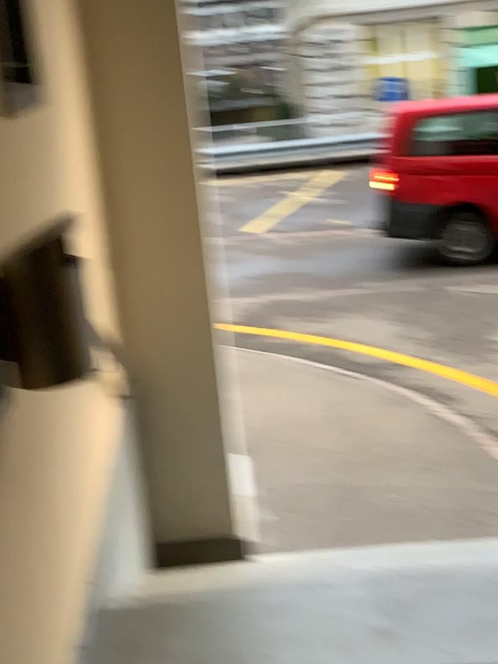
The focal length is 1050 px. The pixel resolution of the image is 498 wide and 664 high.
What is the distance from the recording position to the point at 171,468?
4788mm

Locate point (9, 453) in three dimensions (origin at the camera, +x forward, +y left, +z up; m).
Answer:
(2.32, 0.52, -0.26)

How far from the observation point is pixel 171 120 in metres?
4.38

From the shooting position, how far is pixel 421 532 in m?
4.74

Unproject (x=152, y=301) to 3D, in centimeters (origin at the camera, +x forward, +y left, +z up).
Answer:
(459, 43, 13)

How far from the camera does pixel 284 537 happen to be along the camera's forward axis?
490 cm

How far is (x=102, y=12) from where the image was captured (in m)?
4.29

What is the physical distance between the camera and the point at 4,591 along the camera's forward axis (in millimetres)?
2044

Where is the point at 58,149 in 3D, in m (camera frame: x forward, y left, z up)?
(3.95, 0.73, 0.70)

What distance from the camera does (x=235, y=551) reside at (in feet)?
16.0

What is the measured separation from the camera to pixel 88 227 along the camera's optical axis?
14.5 feet

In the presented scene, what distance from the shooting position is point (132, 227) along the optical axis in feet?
14.8
